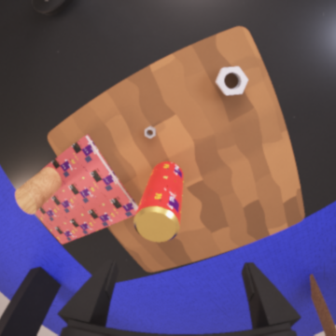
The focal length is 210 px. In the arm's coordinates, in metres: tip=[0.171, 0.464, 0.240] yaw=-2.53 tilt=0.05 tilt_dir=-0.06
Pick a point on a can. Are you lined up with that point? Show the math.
Can: at (161, 204)
Where the gripper would land: (187, 146)
Gap right in the picture: about -0.026 m
Gap up in the picture: about -0.025 m
Picture right, in the arm's axes = (cos(yaw), sin(yaw)) = (cos(-2.53), sin(-2.53)) = (-0.819, -0.574)
Picture up, in the arm's axes = (-sin(yaw), cos(yaw)) = (0.574, -0.819)
Move = gap right * picture right + gap up * picture up = -0.026 * (-0.819, -0.574) + (-0.025) * (0.574, -0.819) = (0.007, 0.035) m
Target = tip + move = (0.171, 0.464) + (0.007, 0.035) = (0.178, 0.499) m
Distance to move = sqrt(0.007^2 + 0.035^2) = 0.036 m
Lined up (within 0.02 m)? 0.036 >= 0.02, so no
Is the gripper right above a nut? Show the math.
Nut: at (147, 134)
Where the gripper would land: (187, 146)
Gap right in the picture: about -0.060 m
Gap up in the picture: about 0.020 m
Picture right, in the arm's axes = (cos(yaw), sin(yaw)) = (cos(-2.53), sin(-2.53)) = (-0.819, -0.574)
Picture up, in the arm's axes = (-sin(yaw), cos(yaw)) = (0.574, -0.819)
Move = gap right * picture right + gap up * picture up = -0.060 * (-0.819, -0.574) + 0.020 * (0.574, -0.819) = (0.061, 0.018) m
Target = tip + move = (0.171, 0.464) + (0.061, 0.018) = (0.232, 0.482) m
Distance to move = sqrt(0.061^2 + 0.018^2) = 0.064 m
Lined up (within 0.02 m)? 0.064 >= 0.02, so no
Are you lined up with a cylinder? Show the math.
Cylinder: at (37, 189)
Where the gripper would land: (187, 146)
Gap right in the picture: about -0.240 m
Gap up in the picture: about -0.048 m
Picture right, in the arm's axes = (cos(yaw), sin(yaw)) = (cos(-2.53), sin(-2.53)) = (-0.819, -0.574)
Picture up, in the arm's axes = (-sin(yaw), cos(yaw)) = (0.574, -0.819)
Move = gap right * picture right + gap up * picture up = -0.240 * (-0.819, -0.574) + (-0.048) * (0.574, -0.819) = (0.169, 0.177) m
Target = tip + move = (0.171, 0.464) + (0.169, 0.177) = (0.340, 0.641) m
Distance to move = sqrt(0.169^2 + 0.177^2) = 0.245 m
Lined up (within 0.02 m)? 0.245 >= 0.02, so no
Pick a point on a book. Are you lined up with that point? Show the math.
Book: at (84, 194)
Where the gripper would land: (187, 146)
Gap right in the picture: about -0.190 m
Gap up in the picture: about -0.092 m
Picture right, in the arm's axes = (cos(yaw), sin(yaw)) = (cos(-2.53), sin(-2.53)) = (-0.819, -0.574)
Picture up, in the arm's axes = (-sin(yaw), cos(yaw)) = (0.574, -0.819)
Move = gap right * picture right + gap up * picture up = -0.190 * (-0.819, -0.574) + (-0.092) * (0.574, -0.819) = (0.103, 0.184) m
Target = tip + move = (0.171, 0.464) + (0.103, 0.184) = (0.274, 0.648) m
Distance to move = sqrt(0.103^2 + 0.184^2) = 0.211 m
Lined up (within 0.02 m)? 0.211 >= 0.02, so no
